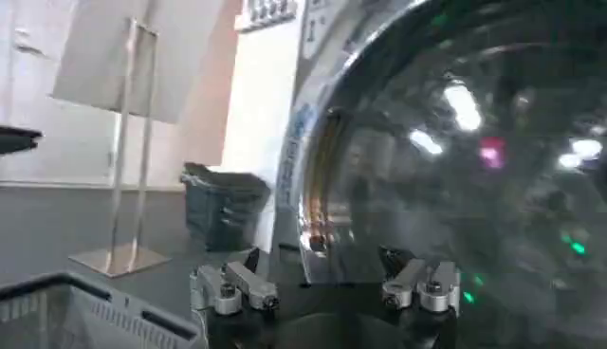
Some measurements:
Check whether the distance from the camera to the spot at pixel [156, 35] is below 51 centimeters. no
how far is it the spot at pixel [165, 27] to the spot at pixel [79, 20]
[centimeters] 31.5 centimeters
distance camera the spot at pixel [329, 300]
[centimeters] 13.2 centimeters
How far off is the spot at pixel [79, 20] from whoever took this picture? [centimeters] 101.1 centimeters
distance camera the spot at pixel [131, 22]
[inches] 45.1 inches
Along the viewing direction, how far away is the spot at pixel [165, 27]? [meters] 1.258 meters
